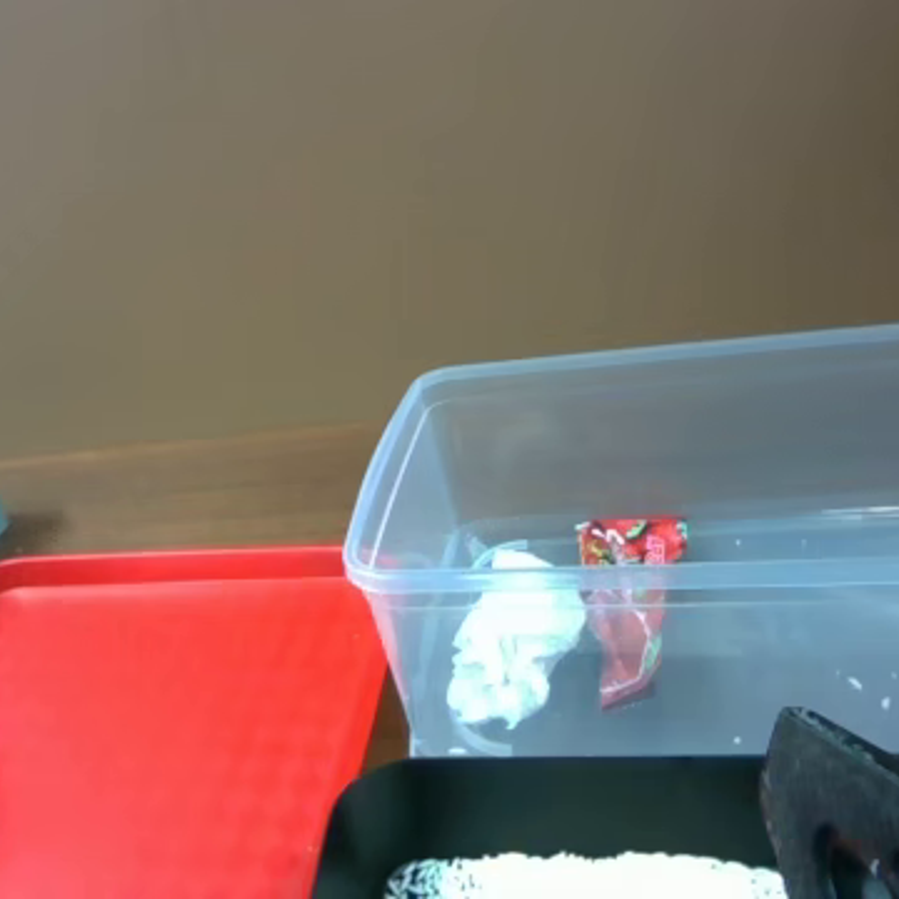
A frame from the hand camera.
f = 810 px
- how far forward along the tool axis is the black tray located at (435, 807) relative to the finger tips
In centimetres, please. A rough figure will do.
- ~13cm
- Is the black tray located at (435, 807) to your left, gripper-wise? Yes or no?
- no
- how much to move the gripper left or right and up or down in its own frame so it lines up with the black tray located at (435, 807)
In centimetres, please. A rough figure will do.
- right 2cm; down 16cm
